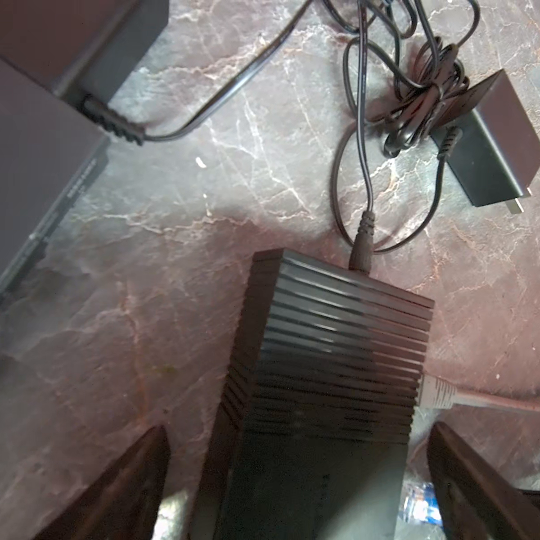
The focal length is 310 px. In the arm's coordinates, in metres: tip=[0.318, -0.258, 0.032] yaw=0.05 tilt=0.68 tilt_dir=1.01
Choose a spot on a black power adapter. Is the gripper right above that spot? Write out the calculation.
Black power adapter: at (497, 156)
Spot straight below the gripper: (295, 444)
Error right in the picture ≈ 0.104 m
Error up in the picture ≈ 0.103 m
Picture right, in the arm's axes = (cos(yaw), sin(yaw)) = (cos(0.05), sin(0.05)) = (0.999, 0.050)
Picture up, in the arm's axes = (-sin(yaw), cos(yaw)) = (-0.050, 0.999)
Move = error right * picture right + error up * picture up = 0.104 * (0.999, 0.050) + 0.103 * (-0.050, 0.999) = (0.099, 0.108) m
New position = tip + move = (0.318, -0.258) + (0.099, 0.108) = (0.417, -0.150) m
Length of the move = sqrt(0.099^2 + 0.108^2) = 0.147 m
Lined up (within 0.02 m)? 0.147 >= 0.02, so no
